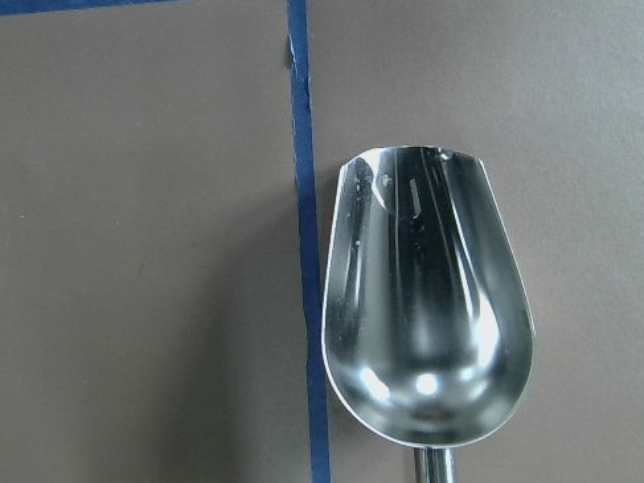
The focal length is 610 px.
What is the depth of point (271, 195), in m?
0.327
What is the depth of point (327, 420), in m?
0.327
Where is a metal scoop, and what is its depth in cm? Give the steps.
Location: (426, 322)
Opposite edges: (321, 345), (532, 359)
Size in pixels = sqrt((532 - 321)^2 + (359 - 345)^2) = 211 px
Real size: about 9.6 cm
Distance = focal length * real size / size in pixels = 610 * 9.6 / 211 = 27.8 cm
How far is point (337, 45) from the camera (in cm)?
32.4
